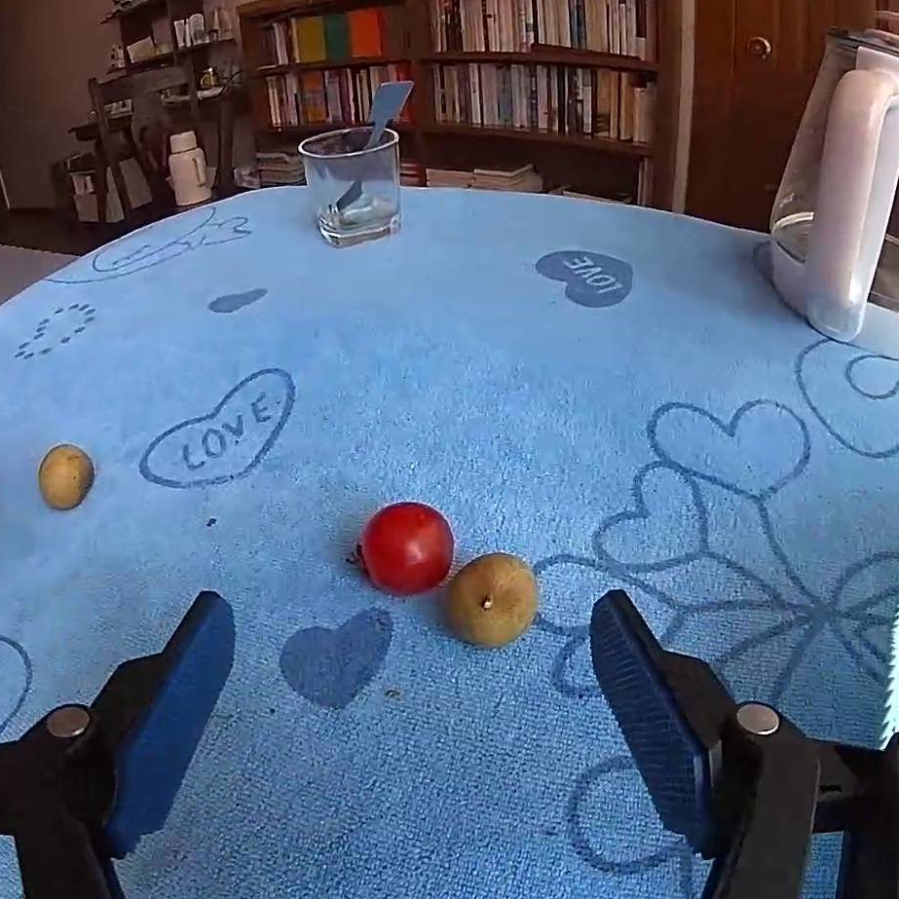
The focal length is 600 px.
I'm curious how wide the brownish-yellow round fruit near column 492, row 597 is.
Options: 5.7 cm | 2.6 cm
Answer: 2.6 cm
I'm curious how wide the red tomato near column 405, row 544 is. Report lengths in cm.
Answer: 2.9 cm
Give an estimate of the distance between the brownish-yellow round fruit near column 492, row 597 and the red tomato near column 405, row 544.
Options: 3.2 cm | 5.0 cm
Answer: 3.2 cm
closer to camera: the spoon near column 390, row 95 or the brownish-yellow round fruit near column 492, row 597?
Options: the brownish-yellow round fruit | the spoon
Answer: the brownish-yellow round fruit
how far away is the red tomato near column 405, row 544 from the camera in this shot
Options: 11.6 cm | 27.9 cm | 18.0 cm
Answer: 18.0 cm
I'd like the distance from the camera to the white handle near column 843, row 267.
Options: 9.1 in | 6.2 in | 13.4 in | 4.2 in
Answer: 9.1 in
